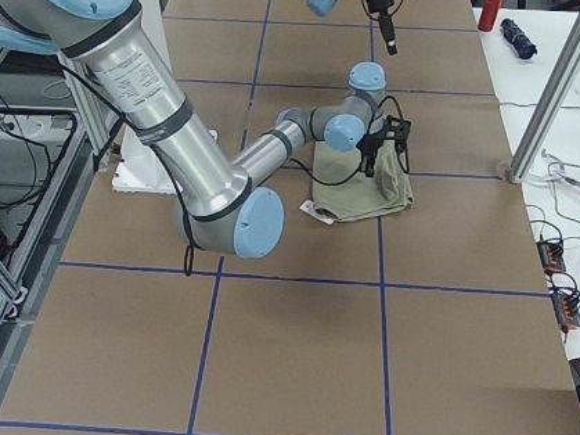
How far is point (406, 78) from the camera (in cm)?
173.5
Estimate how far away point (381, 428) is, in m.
1.032
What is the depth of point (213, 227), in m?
0.821
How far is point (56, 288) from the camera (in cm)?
122.6
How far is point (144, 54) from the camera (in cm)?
64.6
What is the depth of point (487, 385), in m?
1.086
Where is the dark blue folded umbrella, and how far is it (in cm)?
(523, 46), 196.7 cm
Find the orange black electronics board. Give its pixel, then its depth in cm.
(551, 251), 137.6 cm
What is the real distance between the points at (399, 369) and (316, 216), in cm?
47.6
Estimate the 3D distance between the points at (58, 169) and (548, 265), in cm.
220.7
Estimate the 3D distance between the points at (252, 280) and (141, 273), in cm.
27.4
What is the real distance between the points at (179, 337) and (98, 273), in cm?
28.4
